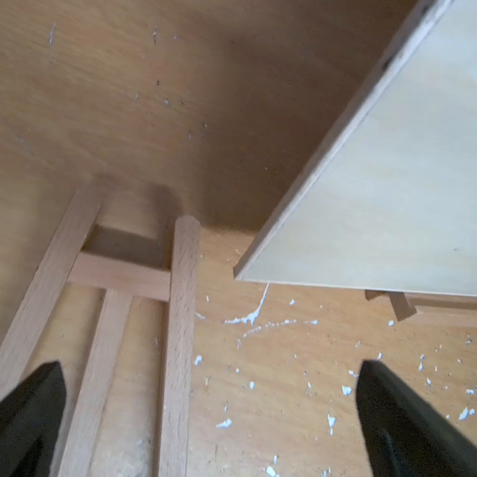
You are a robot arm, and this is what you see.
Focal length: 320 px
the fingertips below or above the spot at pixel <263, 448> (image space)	above
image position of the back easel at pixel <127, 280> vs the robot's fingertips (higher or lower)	higher
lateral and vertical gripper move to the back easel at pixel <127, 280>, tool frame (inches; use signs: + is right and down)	[-2, 2]
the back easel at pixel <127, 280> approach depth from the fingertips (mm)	101
